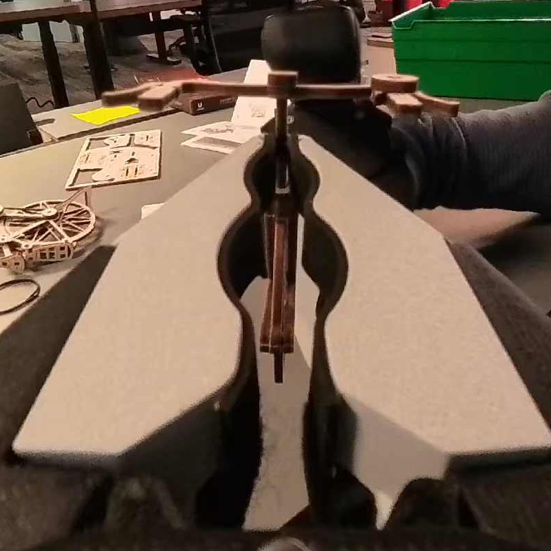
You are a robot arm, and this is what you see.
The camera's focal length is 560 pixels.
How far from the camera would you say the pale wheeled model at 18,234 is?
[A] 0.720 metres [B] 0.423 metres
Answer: B
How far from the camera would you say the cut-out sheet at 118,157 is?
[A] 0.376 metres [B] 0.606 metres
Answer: B
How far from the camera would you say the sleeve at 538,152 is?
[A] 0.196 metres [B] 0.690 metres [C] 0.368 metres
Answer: C
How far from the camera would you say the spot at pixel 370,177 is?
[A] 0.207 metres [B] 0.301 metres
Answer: B
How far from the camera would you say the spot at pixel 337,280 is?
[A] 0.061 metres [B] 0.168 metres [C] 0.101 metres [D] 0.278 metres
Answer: C
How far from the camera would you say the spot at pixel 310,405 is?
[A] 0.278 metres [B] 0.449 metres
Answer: A
